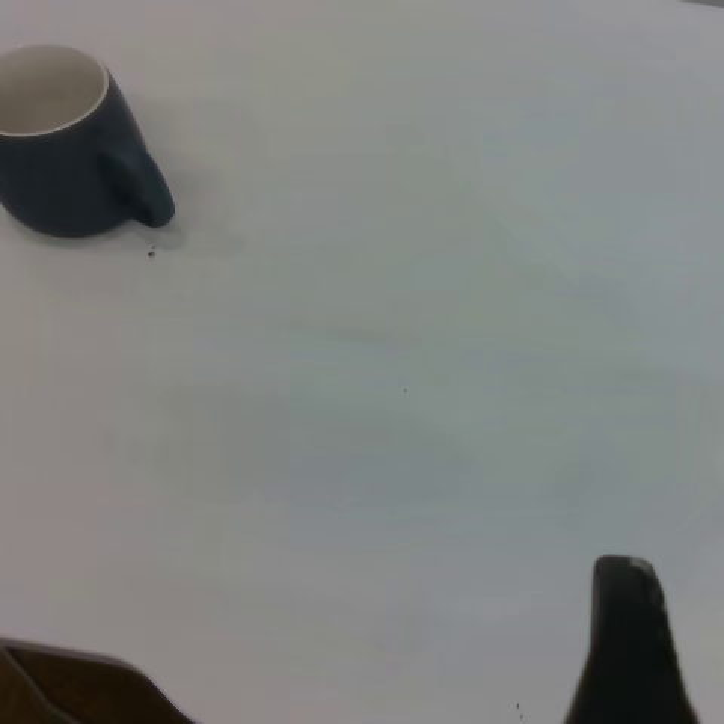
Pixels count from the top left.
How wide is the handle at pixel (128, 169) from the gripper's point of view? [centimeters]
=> 2.8 cm
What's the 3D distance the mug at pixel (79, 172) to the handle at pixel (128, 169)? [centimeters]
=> 2.7 cm
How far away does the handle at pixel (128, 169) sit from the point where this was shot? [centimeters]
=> 54.2 cm
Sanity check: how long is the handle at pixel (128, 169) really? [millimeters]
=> 57 mm
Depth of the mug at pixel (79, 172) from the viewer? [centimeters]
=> 53.3 cm
